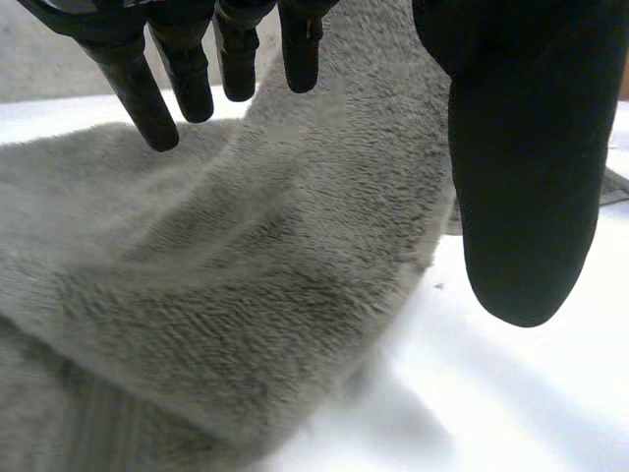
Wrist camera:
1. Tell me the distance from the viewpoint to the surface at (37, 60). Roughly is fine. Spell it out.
sixty centimetres
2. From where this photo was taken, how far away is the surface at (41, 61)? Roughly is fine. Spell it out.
sixty centimetres
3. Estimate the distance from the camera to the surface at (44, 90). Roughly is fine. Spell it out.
sixty-two centimetres
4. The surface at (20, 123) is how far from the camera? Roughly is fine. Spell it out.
fifty-five centimetres
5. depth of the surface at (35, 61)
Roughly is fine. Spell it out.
sixty centimetres
